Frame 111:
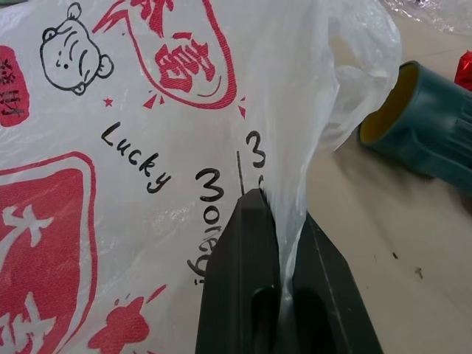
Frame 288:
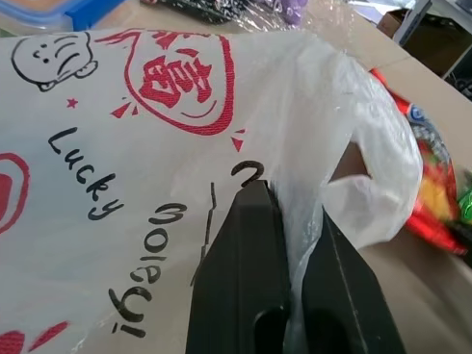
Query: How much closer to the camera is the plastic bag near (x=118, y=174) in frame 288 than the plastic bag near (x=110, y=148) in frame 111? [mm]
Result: 30 mm.
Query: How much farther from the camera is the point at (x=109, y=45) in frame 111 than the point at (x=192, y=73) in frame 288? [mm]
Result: 30 mm.
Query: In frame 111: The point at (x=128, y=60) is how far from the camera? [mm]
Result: Roughly 164 mm.
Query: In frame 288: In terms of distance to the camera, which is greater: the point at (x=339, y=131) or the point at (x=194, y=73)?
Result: The point at (x=194, y=73).
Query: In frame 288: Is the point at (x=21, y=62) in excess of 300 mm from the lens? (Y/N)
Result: N.
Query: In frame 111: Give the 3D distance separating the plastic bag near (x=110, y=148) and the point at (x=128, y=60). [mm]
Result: Roughly 52 mm.
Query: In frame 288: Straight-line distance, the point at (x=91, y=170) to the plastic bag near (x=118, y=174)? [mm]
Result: Roughly 9 mm.
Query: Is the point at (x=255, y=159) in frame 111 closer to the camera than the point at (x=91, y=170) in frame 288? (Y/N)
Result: Y.
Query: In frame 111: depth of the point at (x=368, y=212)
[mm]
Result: Roughly 215 mm.
